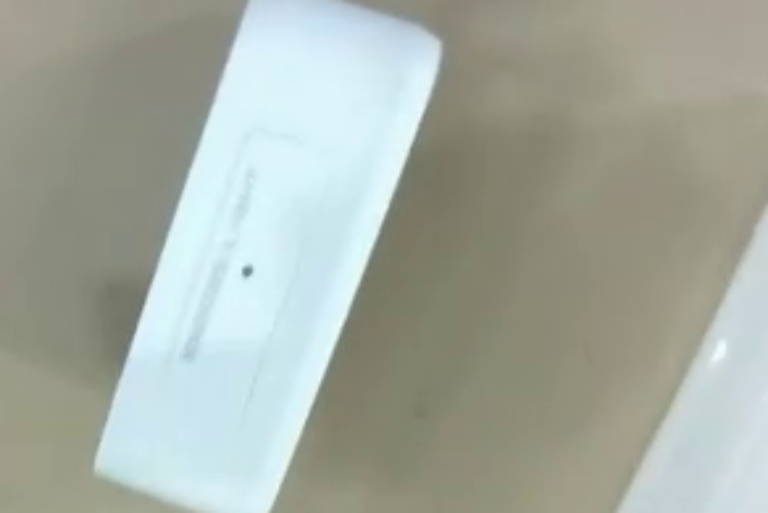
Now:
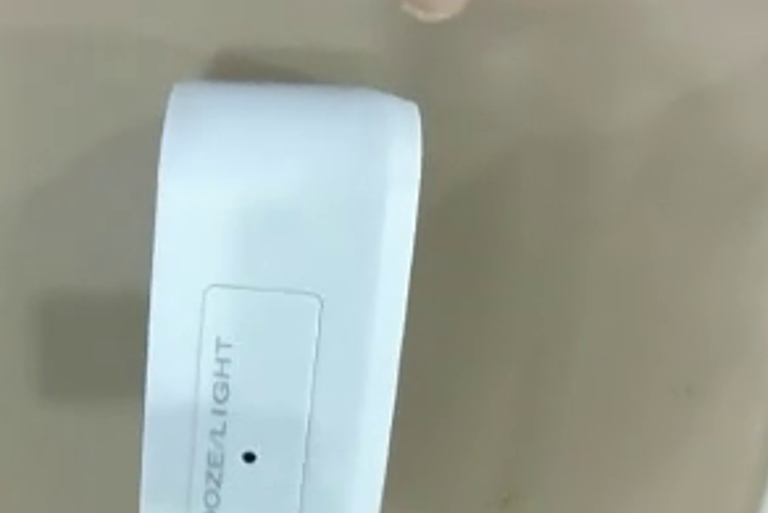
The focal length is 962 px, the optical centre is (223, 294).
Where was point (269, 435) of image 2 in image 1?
[267, 258]
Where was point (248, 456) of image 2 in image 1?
[247, 269]
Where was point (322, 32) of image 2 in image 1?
out of view
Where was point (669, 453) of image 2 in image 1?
[564, 410]
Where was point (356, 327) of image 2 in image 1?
[354, 192]
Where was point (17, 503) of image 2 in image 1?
[10, 312]
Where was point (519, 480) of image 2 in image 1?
[435, 397]
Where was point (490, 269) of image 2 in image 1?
[453, 211]
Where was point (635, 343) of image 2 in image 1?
[556, 306]
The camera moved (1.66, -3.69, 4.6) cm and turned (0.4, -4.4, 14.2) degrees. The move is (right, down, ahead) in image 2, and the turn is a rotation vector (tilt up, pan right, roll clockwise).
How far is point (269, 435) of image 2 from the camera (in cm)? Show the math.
In image 1: (267, 258)
Lens distortion: small
With the camera's turn undone = (267, 258) rotated by (-0.4, 4.4, -14.2) degrees = (331, 246)
Parallax in y = 246 - 435 = -189 px
Pixels from centre = 246 - 294 = -48 px
Depth = (focal length * move down - pixels from centre * move ahead) / parallax = (962 * (-3.69) - (-48) * 4.6) / (-189) = (-3549.78 - (-220.8)) / (-189) = -3328.98 / (-189) = 17.6 cm
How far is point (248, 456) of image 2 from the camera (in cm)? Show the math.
In image 1: (247, 269)
Lens distortion: small
With the camera's turn undone = (247, 269) rotated by (-0.4, 4.4, -14.2) degrees = (314, 261)
Parallax in y = 261 - 456 = -195 px
Pixels from centre = 261 - 294 = -33 px
Depth = (focal length * move down - pixels from centre * move ahead) / parallax = (962 * (-3.69) - (-33) * 4.6) / (-195) = (-3549.78 - (-151.8)) / (-195) = -3397.98 / (-195) = 17.4 cm
